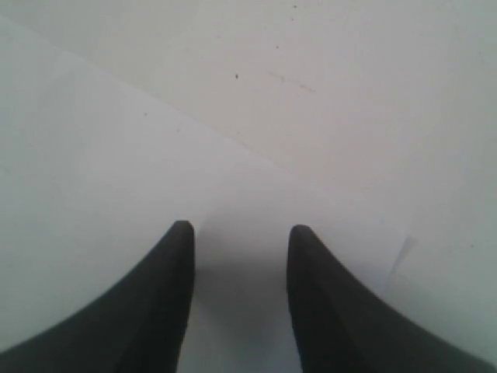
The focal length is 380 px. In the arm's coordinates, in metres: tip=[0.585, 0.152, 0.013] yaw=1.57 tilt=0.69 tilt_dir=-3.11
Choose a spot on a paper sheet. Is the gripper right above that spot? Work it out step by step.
Paper sheet: pixel (104, 165)
Spot straight below the gripper: (246, 274)
Gap right in the picture ~ -0.055 m
Gap up in the picture ~ 0.040 m
Picture right, in the arm's axes = (cos(yaw), sin(yaw)) = (cos(1.57), sin(1.57)) = (0.001, 1.000)
Picture up, in the arm's axes = (-sin(yaw), cos(yaw)) = (-1.000, 0.001)
Move = gap right * picture right + gap up * picture up = -0.055 * (0.001, 1.000) + 0.040 * (-1.000, 0.001) = (-0.040, -0.055) m
Target = tip + move = (0.585, 0.152) + (-0.040, -0.055) = (0.545, 0.097) m
Distance to move = sqrt((-0.040)**2 + (-0.055)**2) = 0.068 m
Lined up (within 0.02 m)? 0.068 >= 0.02, so no
